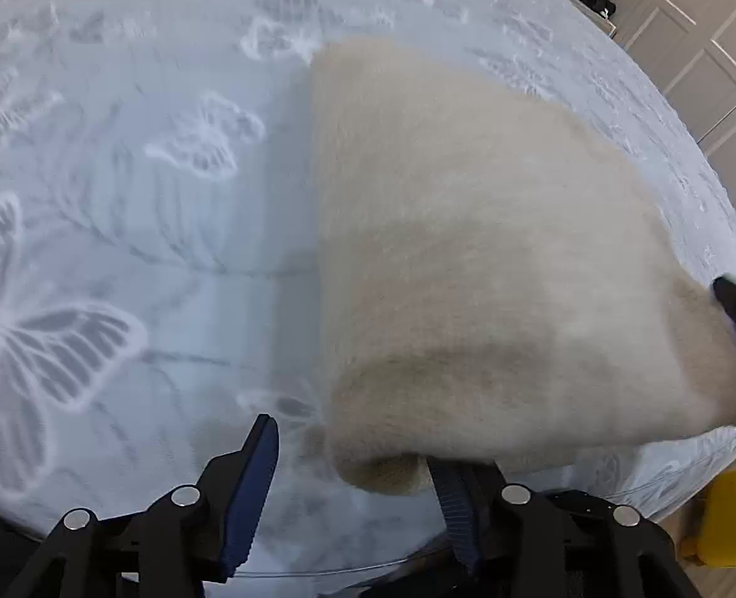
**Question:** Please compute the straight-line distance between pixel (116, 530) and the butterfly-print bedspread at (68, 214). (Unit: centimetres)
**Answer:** About 18.4 centimetres.

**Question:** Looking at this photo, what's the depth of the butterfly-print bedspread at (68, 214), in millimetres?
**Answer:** Maybe 167 millimetres.

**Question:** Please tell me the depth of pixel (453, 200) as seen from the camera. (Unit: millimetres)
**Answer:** About 122 millimetres.

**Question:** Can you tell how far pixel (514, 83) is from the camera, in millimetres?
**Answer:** 383 millimetres.

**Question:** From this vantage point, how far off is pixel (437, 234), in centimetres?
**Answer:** Roughly 11.6 centimetres.

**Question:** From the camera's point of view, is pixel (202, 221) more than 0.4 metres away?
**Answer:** Nope.

